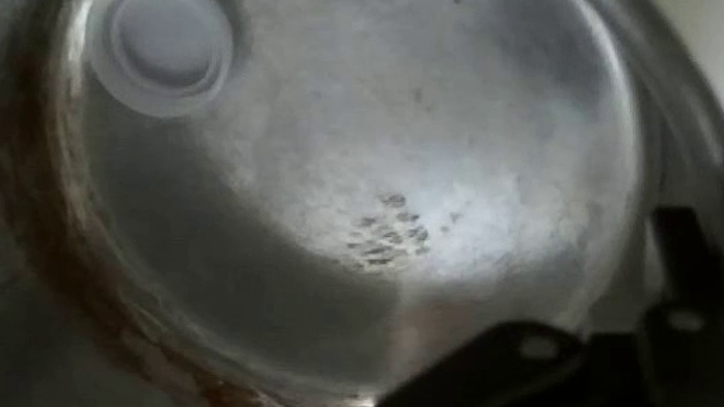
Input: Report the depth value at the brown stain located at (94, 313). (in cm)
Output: 23.9 cm
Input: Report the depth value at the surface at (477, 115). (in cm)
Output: 21.7 cm
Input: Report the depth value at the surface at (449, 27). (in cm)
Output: 21.0 cm
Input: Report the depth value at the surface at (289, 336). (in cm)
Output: 24.5 cm
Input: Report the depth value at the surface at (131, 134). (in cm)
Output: 23.2 cm
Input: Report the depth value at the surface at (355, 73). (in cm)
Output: 21.9 cm
